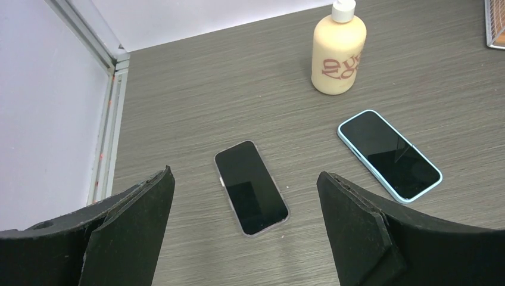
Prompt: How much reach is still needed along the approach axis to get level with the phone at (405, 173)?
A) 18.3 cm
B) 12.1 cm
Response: B

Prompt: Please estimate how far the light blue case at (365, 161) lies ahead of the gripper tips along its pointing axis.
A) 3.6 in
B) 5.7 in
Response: B

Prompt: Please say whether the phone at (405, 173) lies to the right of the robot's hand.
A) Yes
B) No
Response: A

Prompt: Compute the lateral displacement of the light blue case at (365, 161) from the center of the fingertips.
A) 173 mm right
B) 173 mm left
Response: A

